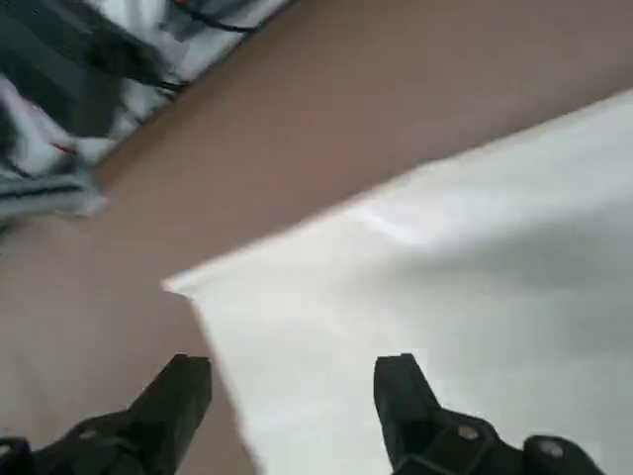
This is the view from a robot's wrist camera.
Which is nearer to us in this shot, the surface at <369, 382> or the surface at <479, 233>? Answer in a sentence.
Between the surface at <369, 382> and the surface at <479, 233>, the lens is nearest to the surface at <479, 233>.
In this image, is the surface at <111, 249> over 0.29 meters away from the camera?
yes
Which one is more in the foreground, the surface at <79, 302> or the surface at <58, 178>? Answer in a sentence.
In the depth comparison of the surface at <79, 302> and the surface at <58, 178>, the closer one is the surface at <58, 178>.
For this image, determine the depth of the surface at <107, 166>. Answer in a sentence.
In camera coordinates, the surface at <107, 166> has a depth of 0.465 meters.
